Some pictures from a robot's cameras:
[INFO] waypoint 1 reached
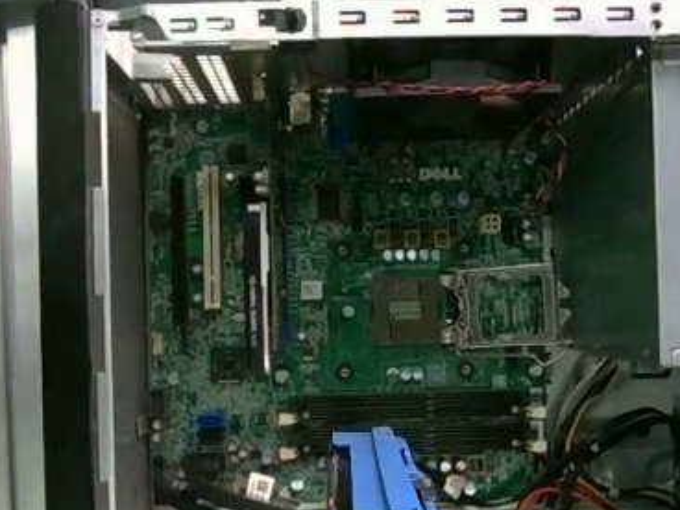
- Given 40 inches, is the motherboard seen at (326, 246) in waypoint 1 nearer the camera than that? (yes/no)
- Yes
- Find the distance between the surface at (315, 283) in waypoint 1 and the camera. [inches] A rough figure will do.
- 18 inches
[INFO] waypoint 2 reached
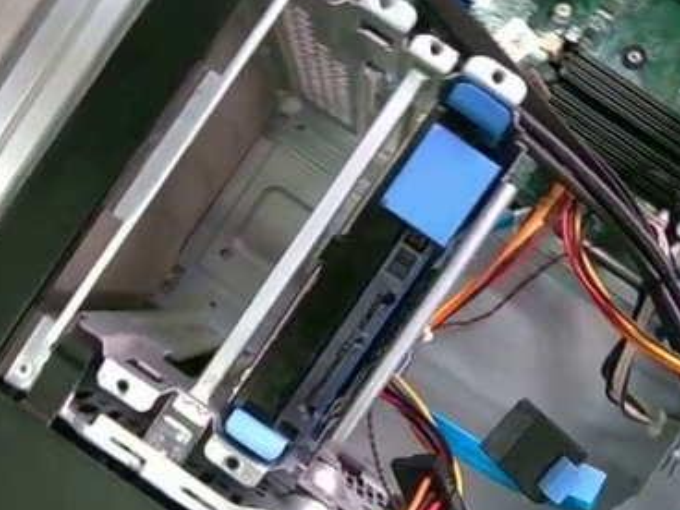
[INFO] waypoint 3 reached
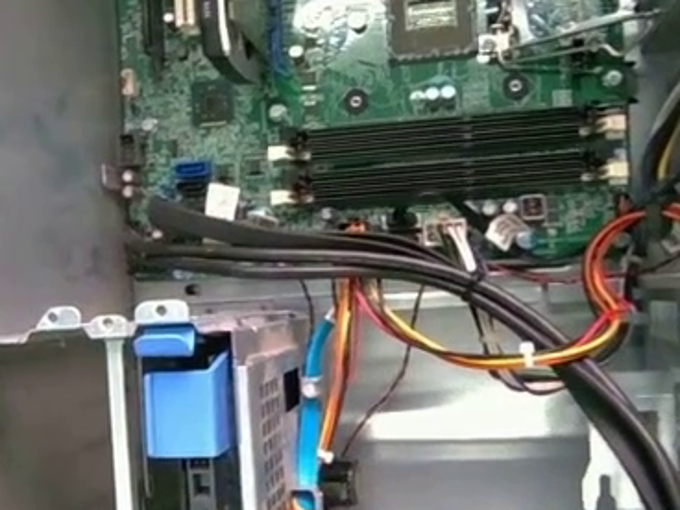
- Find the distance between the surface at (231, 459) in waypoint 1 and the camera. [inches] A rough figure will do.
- 17 inches
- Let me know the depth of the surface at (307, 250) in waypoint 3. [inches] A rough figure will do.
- 11 inches
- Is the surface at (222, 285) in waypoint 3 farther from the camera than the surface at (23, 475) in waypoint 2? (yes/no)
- Yes
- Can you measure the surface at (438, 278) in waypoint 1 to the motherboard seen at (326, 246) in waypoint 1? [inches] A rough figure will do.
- 3 inches
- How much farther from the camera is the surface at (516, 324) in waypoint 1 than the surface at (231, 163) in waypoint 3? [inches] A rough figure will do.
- 3 inches
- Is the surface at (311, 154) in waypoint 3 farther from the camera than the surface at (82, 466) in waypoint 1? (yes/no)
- Yes
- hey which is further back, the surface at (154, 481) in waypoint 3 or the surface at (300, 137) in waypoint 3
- The surface at (300, 137) in waypoint 3
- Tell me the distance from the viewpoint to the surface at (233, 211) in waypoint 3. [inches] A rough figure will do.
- 12 inches
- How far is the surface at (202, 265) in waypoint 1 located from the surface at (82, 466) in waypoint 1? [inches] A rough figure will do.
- 7 inches
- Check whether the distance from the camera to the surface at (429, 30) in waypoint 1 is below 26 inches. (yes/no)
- Yes
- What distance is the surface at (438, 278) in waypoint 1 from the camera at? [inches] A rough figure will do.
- 18 inches
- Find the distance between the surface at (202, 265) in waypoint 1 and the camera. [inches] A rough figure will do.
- 18 inches
